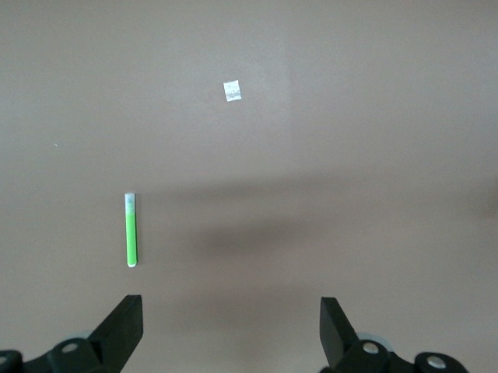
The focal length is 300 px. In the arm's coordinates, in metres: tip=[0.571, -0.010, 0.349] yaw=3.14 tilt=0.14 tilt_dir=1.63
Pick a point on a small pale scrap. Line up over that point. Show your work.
Small pale scrap: at (231, 90)
Spot straight below the gripper: (243, 179)
Error right in the picture: about -0.015 m
Error up in the picture: about 0.145 m
Picture right, in the arm's axes = (cos(yaw), sin(yaw)) = (cos(3.14), sin(3.14)) = (-1.000, 0.002)
Picture up, in the arm's axes = (-sin(yaw), cos(yaw)) = (-0.002, -1.000)
Move = error right * picture right + error up * picture up = -0.015 * (-1.000, 0.002) + 0.145 * (-0.002, -1.000) = (0.015, -0.145) m
Target = tip + move = (0.571, -0.010) + (0.015, -0.145) = (0.586, -0.155) m
Distance to move = sqrt(0.015^2 + (-0.145)^2) = 0.146 m
Lined up before moving (within 0.02 m)? 0.146 >= 0.02, so no
